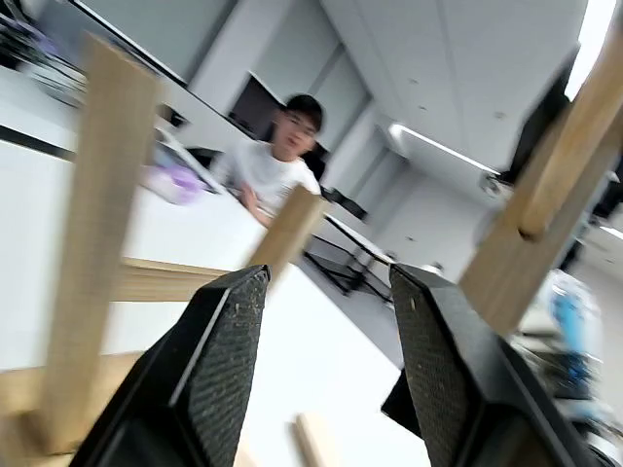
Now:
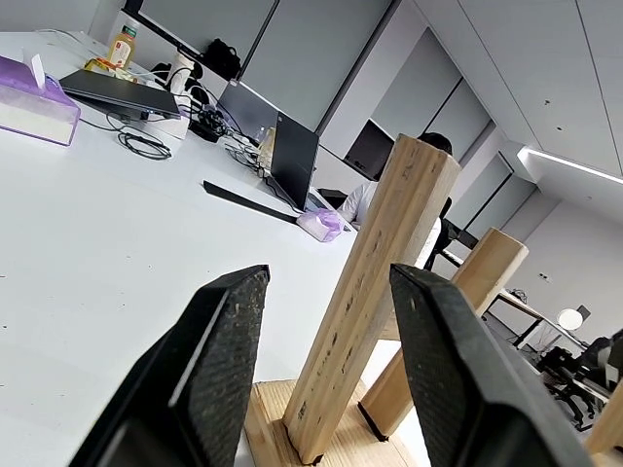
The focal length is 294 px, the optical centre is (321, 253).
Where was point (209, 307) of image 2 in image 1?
on the gripper
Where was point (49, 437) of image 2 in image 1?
out of view
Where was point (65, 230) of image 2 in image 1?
out of view
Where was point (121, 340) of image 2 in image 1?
out of view
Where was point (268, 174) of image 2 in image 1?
hidden
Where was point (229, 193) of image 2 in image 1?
[23, 136]
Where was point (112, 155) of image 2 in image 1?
out of view
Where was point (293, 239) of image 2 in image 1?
hidden
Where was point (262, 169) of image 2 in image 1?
hidden
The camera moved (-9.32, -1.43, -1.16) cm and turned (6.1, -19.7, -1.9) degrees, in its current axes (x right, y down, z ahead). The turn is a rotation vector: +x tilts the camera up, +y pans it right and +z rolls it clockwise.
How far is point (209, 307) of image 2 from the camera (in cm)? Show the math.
In image 1: it moves with the camera, so can't triangulate
Depth ~ 6.8 cm
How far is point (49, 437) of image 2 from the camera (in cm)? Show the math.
In image 1: out of view, so can't triangulate
Depth ~ 15.2 cm
